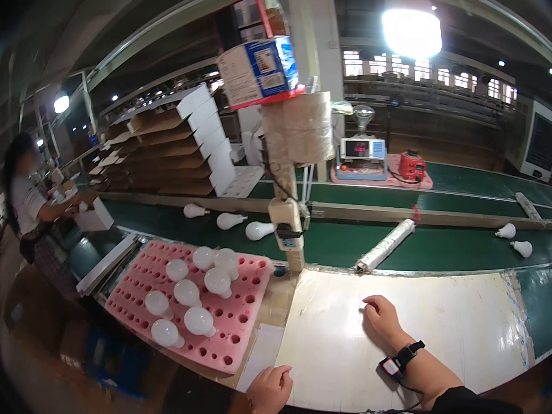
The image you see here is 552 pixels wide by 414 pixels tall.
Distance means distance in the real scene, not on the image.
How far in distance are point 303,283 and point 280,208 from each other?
26.1cm

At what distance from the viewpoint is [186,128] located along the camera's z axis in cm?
75.5

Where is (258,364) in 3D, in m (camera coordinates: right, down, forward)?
(-0.046, 0.367, 0.399)

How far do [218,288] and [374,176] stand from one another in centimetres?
83.4

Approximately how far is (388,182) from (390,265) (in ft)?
1.549

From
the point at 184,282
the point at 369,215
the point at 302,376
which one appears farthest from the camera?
the point at 369,215

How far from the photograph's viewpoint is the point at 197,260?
562mm

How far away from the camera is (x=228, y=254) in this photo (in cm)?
55.9

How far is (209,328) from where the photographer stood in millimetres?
411

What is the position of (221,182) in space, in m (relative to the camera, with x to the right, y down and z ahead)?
(-0.258, -0.115, 0.991)

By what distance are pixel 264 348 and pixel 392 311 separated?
1.044 feet

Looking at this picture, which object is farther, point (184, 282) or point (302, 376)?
point (184, 282)

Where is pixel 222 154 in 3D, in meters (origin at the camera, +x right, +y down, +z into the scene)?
(-0.252, -0.246, 0.961)

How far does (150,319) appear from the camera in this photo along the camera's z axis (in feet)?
1.574

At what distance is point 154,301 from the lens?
0.436 meters

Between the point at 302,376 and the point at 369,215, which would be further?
the point at 369,215

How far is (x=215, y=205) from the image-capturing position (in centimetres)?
97.5

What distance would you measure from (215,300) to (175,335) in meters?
0.164

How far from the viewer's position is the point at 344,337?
43.0cm

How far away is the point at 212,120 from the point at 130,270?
2.348 ft

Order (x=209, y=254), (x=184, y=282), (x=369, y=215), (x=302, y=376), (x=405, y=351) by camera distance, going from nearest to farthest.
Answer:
(x=405, y=351) < (x=302, y=376) < (x=184, y=282) < (x=209, y=254) < (x=369, y=215)

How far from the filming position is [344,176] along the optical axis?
95.2 cm

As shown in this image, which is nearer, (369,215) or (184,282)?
(184,282)
